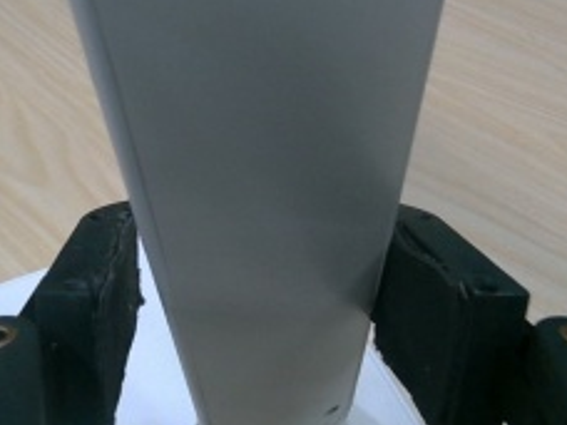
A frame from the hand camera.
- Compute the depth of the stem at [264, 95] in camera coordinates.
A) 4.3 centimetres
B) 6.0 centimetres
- B
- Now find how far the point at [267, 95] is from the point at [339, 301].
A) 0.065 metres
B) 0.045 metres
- B
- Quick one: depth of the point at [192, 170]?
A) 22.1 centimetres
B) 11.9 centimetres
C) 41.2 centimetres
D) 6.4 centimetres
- D
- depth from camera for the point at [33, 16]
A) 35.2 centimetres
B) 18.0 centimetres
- A
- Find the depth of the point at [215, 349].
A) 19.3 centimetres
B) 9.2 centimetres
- B
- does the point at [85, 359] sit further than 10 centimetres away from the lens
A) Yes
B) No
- B
